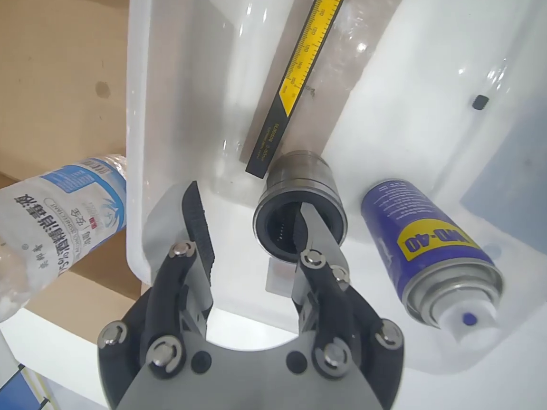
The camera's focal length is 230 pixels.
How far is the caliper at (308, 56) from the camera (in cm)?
14.4
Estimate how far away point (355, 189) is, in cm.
17.9
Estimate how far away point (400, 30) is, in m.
0.132
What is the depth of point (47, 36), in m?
0.172
